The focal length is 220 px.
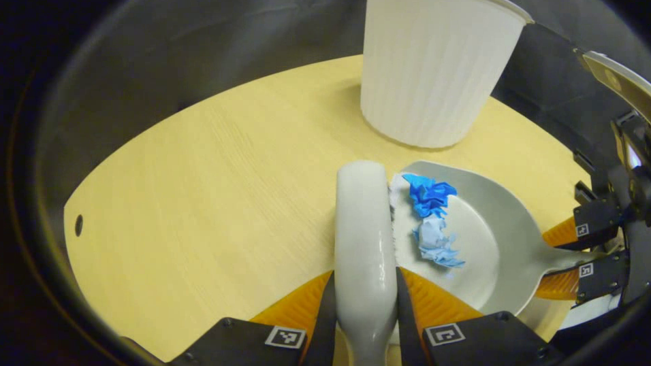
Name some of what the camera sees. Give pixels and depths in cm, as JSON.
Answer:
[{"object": "broom", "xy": [365, 245], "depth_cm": 11.8}, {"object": "white ribbed bin", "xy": [434, 69], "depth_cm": 16.4}]

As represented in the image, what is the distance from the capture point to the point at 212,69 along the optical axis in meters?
0.341

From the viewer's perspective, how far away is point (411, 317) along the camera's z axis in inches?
2.91

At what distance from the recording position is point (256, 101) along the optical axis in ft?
1.199

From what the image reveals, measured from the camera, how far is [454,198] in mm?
216

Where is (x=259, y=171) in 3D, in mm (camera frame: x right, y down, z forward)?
(-85, -15, 268)

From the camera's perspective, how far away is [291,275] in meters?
0.189

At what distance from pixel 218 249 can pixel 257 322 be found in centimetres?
15.8

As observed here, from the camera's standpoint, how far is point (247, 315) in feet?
0.543

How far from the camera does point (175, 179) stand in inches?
10.43

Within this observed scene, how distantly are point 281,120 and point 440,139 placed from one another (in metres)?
0.239

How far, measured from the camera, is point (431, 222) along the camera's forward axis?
183 mm

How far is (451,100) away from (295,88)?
11.68 inches

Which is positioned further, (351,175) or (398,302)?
(351,175)

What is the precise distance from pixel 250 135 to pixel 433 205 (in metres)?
0.270

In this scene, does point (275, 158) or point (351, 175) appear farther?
point (275, 158)

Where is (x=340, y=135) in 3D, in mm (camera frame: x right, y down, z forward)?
(20, -78, 303)

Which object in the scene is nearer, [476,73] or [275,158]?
[476,73]
